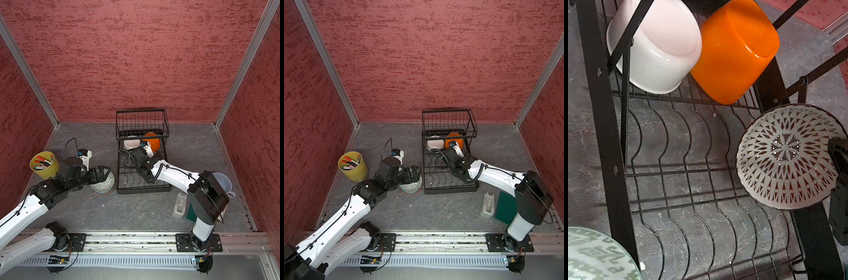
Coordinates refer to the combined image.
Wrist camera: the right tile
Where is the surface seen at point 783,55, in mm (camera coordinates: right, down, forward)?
(145, -156, 642)

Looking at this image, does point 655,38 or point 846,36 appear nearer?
point 655,38

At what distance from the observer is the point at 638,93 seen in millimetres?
341

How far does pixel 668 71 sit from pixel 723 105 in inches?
4.69

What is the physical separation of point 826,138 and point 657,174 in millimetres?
187

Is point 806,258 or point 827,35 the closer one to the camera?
point 806,258

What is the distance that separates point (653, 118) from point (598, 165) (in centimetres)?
9.0

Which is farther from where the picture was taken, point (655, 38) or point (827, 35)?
point (827, 35)

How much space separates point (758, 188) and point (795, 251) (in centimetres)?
13.2

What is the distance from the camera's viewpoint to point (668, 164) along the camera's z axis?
0.338 m

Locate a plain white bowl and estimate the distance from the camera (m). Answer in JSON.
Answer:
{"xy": [655, 42], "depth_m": 0.306}

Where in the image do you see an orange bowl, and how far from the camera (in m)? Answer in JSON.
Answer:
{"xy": [735, 48], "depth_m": 0.360}

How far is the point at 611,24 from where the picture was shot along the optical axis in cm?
31.7

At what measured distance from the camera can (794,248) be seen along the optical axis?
1.375ft

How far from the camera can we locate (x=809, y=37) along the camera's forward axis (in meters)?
0.756

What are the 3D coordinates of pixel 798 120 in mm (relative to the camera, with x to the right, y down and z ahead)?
(96, -17, 341)

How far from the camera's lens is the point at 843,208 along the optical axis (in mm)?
245

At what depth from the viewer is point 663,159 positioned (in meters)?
0.337

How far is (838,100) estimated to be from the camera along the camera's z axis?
2.381 feet
